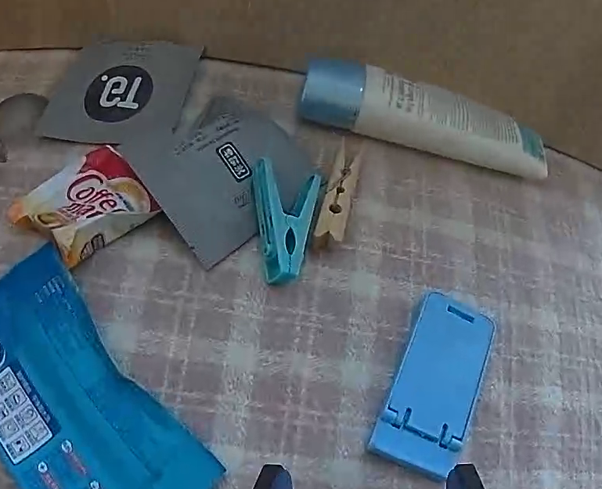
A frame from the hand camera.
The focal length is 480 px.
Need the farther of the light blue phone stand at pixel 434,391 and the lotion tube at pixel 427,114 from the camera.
The lotion tube.

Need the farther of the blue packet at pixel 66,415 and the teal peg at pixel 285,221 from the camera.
The teal peg.

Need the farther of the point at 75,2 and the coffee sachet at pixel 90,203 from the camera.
The point at 75,2.

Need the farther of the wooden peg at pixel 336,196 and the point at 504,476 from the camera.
The wooden peg at pixel 336,196.

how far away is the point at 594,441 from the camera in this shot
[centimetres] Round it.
~17 cm.

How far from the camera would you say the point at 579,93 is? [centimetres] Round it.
~23 cm.

